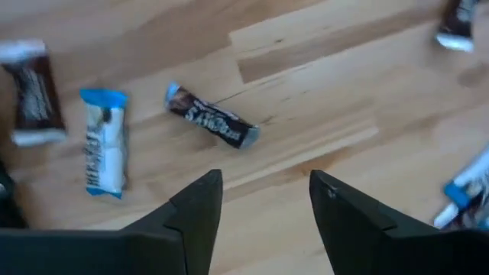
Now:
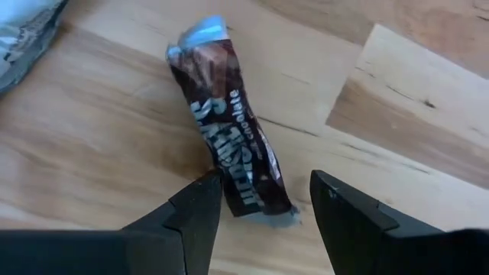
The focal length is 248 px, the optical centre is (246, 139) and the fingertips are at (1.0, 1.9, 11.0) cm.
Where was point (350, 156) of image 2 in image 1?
[267, 87]
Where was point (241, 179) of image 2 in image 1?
[227, 131]
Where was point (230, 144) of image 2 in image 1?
[210, 120]
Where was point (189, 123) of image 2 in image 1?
[191, 126]
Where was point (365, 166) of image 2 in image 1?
[277, 86]
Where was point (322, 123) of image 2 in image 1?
[242, 84]
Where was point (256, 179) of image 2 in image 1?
[231, 126]
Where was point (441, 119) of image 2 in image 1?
[289, 42]
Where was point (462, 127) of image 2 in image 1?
[301, 37]
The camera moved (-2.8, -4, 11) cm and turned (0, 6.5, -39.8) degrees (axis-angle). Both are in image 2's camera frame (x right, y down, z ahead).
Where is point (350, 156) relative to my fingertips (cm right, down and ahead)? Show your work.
Same point in image 1: (267, 87)
Lens distortion: small
Corrected for the turn = (267, 87) rotated by (0, -6.5, 39.8) degrees = (269, 103)
Shift in x = 269 − 350 = -81 px
Pixels from centre = 269 − 246 = 23 px
Depth = (focal length × move right − pixels from centre × move ahead) ÷ shift = (248 × (-2.8) − 23 × 11) ÷ (-81) = (-694.4 − 253) ÷ (-81) = -947.4 ÷ (-81) = 11.7 cm
Right of the camera = (x − centre x) × depth ÷ focal length = (350 − 246) × 11.7 ÷ 248 = 4.9 cm
Down from the camera = (y − centre y) × depth ÷ focal length = (156 − 139) × 11.7 ÷ 248 = 0.8 cm
From the fingertips = (right, down, depth) − fingertips = (4.9, 0.8, 11.7) − (1.0, 1.9, 11.0) = (3.9, -1.1, 0.7) cm
Between the fingers? maybe
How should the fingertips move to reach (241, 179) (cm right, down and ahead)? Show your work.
Same point in image 1: (227, 131)
Lens distortion: small
Corrected for the turn = (227, 131) rotated by (0, -6.5, 39.8) degrees = (210, 111)
Shift in y = 111 − 179 = -68 px
Pixels from centre = 111 − 139 = -28 px
Depth = (focal length × move down − pixels from centre × move ahead) ÷ shift = (248 × (-4) − (-28) × 11) ÷ (-68) = (-992 − (-308)) ÷ (-68) = -684 ÷ (-68) = 10.1 cm
Right of the camera = (x − centre x) × depth ÷ focal length = (241 − 246) × 10.1 ÷ 248 = -0.2 cm
Down from the camera = (y − centre y) × depth ÷ focal length = (179 − 139) × 10.1 ÷ 248 = 1.6 cm
From the fingertips = (right, down, depth) − fingertips = (-0.2, 1.6, 10.1) − (1.0, 1.9, 11.0) = (-1.2, -0.3, -0.9) cm
Between the fingers? yes
